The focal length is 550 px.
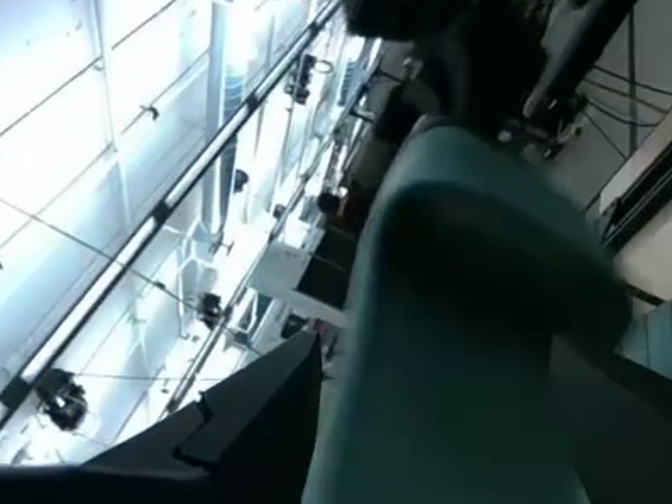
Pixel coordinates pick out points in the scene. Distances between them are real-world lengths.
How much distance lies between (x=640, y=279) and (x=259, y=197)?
4.565 metres

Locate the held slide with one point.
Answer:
(468,322)

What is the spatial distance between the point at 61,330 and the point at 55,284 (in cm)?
103.7

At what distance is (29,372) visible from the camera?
2.608m

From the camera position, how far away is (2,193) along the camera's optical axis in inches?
119.35

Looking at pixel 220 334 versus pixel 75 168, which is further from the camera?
pixel 220 334

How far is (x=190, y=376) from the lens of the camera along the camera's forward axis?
5.069 metres

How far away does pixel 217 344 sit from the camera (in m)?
5.137

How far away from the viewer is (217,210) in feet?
16.482

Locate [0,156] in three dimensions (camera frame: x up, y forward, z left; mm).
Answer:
(485, 2941, 1692)

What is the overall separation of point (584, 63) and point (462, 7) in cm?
72.4

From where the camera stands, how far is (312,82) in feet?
15.852

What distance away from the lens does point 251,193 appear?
198.81 inches

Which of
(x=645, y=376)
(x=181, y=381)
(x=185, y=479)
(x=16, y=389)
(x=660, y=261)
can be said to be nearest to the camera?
(x=185, y=479)

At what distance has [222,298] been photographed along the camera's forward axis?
5123mm

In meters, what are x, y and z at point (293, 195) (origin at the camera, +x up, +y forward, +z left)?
(0.516, 5.079, 0.373)

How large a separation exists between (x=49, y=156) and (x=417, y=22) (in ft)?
11.124

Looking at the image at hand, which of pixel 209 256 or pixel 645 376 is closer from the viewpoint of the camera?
pixel 645 376
